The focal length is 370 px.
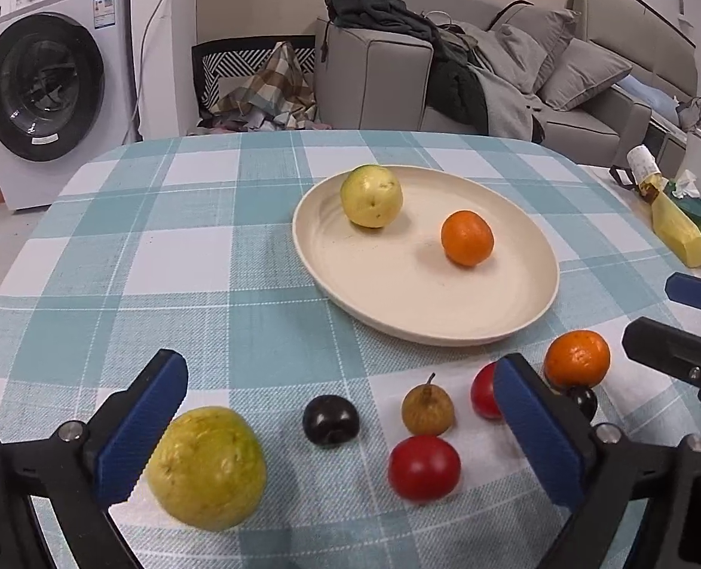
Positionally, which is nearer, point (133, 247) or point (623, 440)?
point (623, 440)

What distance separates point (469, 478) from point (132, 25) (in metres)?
1.178

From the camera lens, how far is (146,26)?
718 mm

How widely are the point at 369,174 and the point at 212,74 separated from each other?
55.53 inches

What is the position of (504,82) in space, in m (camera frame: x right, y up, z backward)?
(0.484, 0.611, -0.942)

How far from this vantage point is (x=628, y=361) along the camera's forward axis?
210 mm

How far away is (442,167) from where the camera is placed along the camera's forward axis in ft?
1.289

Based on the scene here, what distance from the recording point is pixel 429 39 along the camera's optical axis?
808 mm

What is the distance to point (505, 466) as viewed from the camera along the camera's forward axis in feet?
0.525

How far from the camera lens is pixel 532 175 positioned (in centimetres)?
41.2

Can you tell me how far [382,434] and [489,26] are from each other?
1835mm

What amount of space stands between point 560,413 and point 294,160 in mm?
355

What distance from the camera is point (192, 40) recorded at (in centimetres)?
111.0

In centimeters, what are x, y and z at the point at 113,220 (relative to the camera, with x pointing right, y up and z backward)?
(-20.6, 5.1, -26.8)

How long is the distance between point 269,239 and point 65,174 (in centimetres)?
110.4

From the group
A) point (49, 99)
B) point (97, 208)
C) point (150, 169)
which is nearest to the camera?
point (97, 208)

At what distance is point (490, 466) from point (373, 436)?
62mm

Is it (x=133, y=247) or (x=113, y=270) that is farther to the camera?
(x=133, y=247)

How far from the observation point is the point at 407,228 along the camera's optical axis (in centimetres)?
28.9

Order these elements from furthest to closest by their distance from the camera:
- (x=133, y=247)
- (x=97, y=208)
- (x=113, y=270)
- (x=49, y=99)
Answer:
(x=49, y=99)
(x=97, y=208)
(x=133, y=247)
(x=113, y=270)

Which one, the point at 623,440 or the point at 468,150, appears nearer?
the point at 623,440

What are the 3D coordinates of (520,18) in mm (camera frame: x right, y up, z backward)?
(706, 1050, -1081)

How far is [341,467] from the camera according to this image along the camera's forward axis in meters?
0.157
